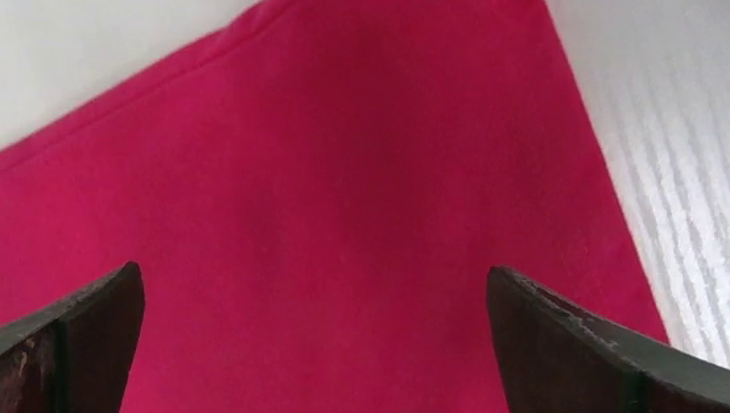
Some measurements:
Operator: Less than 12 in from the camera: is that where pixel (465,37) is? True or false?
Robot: True.
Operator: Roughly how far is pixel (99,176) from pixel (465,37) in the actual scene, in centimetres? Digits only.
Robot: 14.2
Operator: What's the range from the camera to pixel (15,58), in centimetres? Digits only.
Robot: 21.6
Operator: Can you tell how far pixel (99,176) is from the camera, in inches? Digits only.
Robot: 8.3
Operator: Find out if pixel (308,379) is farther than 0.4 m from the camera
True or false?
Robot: False.
